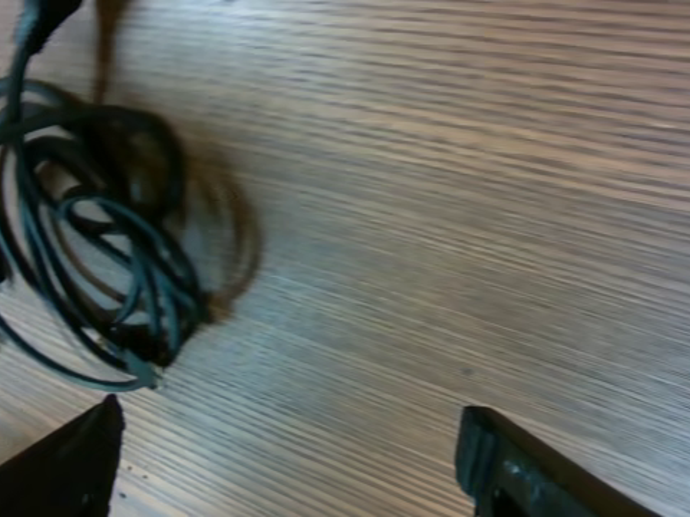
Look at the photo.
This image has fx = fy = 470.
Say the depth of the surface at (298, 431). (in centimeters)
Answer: 21.6cm.
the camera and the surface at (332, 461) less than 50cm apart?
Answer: Yes.
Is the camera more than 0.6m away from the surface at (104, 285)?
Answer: No.
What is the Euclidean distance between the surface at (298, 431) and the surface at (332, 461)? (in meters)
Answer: 0.021m.
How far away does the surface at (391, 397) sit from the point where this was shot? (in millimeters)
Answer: 190mm.
